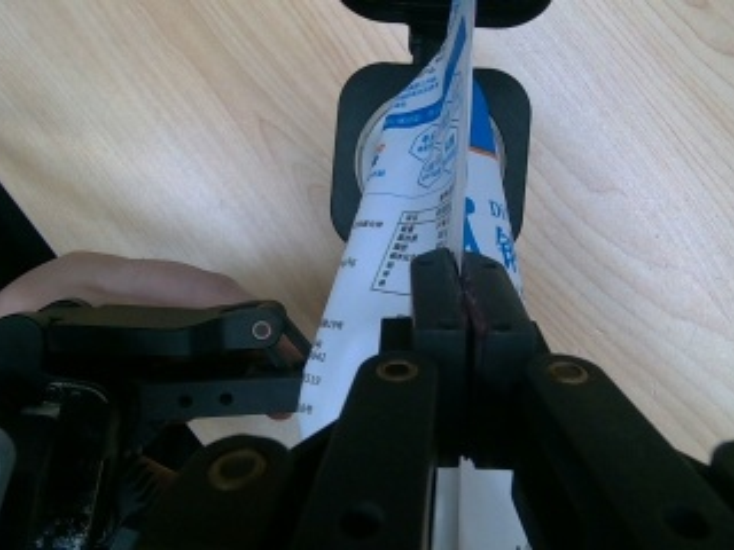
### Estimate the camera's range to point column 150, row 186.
Approximately 0.290 m.

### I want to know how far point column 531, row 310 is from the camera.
Approximately 0.262 m.

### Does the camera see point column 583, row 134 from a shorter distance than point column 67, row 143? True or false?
True.

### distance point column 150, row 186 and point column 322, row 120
Approximately 0.104 m.

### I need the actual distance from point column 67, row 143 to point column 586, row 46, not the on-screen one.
Approximately 0.292 m.

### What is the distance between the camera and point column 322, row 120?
Approximately 0.275 m.

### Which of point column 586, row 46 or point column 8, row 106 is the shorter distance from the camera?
Point column 586, row 46.

